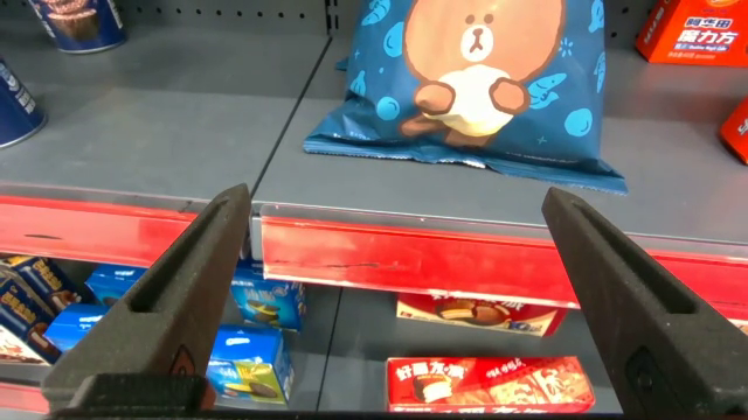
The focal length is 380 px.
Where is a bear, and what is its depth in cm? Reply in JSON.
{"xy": [479, 42], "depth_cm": 23.5}
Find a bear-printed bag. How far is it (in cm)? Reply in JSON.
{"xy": [476, 74], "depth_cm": 23.5}
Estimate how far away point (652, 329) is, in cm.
7.4
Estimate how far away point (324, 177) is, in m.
0.26
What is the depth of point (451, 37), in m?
0.24
